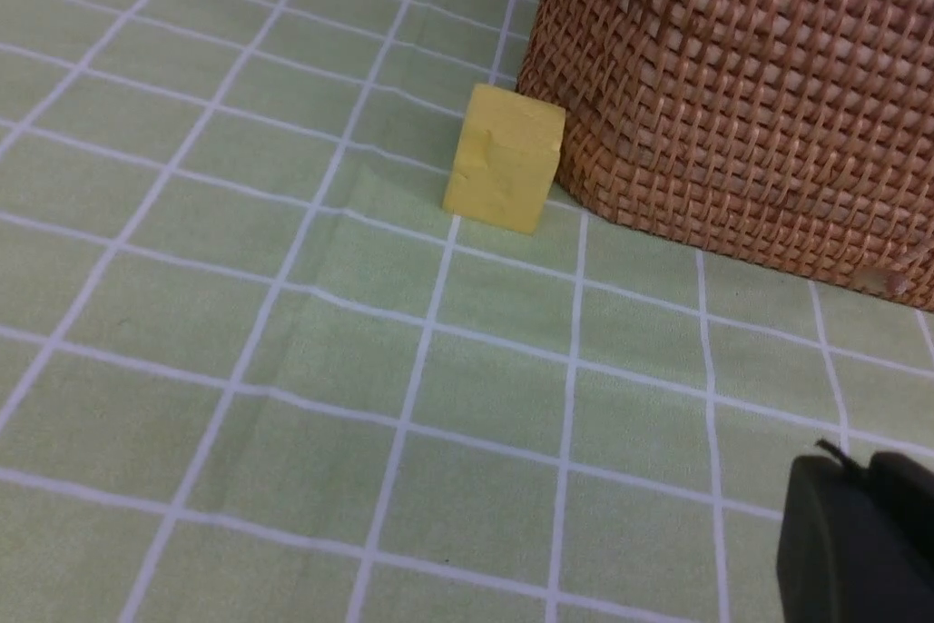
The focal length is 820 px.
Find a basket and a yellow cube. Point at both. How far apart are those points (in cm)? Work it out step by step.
Basket: at (838, 122), depth: about 27.0 cm
Yellow cube: at (511, 133), depth: about 27.1 cm
Gap in the image plane: about 10.7 cm
Depth gap = 27.1 - 27.0 = 0.1 cm
Total distance = sqrt(gap in the image plane^2 + depth gap^2) = sqrt(10.7^2 + 0.1^2) = 10.7 cm
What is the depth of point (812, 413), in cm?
27.1
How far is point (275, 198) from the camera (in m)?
0.270
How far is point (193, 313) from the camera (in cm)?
23.0
